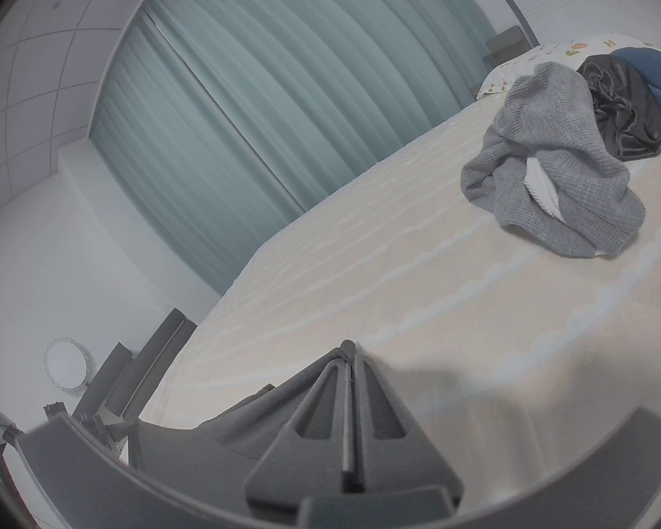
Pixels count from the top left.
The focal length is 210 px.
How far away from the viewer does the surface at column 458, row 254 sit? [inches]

7.8 in

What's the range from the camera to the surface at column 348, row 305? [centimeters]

27.0 cm

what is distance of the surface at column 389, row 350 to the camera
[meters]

0.178 m

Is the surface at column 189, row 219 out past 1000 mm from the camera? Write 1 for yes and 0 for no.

1

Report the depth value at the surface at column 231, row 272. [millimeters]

1971 mm

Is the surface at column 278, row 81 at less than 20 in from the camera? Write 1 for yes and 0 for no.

0

